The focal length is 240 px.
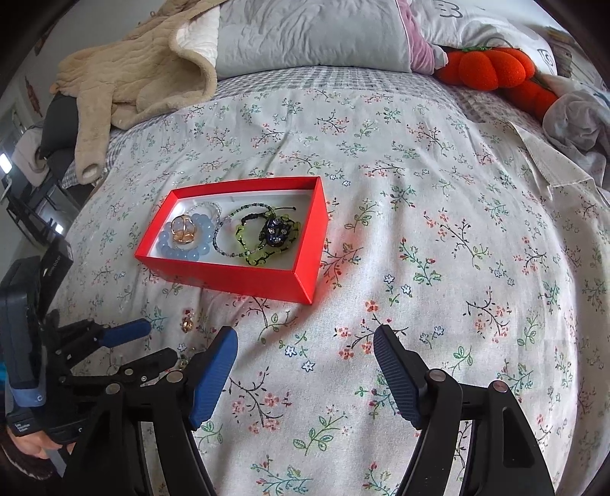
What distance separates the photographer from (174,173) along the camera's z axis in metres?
0.335

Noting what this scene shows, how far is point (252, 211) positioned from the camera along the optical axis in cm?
20.8

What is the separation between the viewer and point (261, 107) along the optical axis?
1.179 ft

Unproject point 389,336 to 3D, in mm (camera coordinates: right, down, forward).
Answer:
(38, 31, 100)

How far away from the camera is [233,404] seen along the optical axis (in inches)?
6.34

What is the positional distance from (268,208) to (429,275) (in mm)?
158

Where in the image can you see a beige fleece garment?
(133, 79)

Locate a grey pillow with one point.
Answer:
[305, 34]

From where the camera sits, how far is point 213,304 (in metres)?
0.207

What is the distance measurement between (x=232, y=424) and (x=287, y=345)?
0.082 m

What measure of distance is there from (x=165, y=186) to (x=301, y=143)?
0.231 meters

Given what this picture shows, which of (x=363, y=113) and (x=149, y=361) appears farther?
(x=363, y=113)

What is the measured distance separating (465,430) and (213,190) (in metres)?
0.325

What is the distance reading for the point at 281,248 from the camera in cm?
17.9

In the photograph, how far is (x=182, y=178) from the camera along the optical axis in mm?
329

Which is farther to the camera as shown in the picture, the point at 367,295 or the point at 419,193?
the point at 419,193

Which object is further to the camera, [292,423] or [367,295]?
[367,295]

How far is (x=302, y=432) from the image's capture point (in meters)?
0.144

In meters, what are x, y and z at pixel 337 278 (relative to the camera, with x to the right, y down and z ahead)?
(0.027, 0.008, 0.198)
